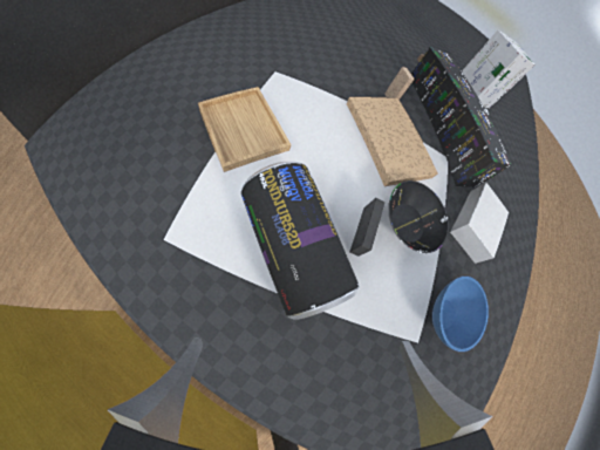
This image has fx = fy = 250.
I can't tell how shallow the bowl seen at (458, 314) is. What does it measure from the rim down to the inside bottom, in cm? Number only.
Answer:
3.6
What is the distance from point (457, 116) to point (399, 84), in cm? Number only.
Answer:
9.9
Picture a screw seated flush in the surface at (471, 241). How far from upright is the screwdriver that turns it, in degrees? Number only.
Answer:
90
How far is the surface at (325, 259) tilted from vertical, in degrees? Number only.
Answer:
82
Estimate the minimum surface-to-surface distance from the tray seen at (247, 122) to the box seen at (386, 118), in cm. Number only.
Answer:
10.1
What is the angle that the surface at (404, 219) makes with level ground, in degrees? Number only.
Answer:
0
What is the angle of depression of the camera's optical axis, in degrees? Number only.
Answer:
69
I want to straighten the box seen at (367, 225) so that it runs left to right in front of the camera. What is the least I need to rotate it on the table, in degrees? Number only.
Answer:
68
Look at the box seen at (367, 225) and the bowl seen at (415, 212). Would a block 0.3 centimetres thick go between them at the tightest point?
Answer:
Yes.
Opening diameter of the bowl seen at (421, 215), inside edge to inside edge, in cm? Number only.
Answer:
8.3
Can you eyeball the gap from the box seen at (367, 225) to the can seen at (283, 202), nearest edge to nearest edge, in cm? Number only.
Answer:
2.2
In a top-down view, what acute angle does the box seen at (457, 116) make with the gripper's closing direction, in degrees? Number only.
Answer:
82
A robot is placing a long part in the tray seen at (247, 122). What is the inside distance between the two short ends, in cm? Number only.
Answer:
9.2
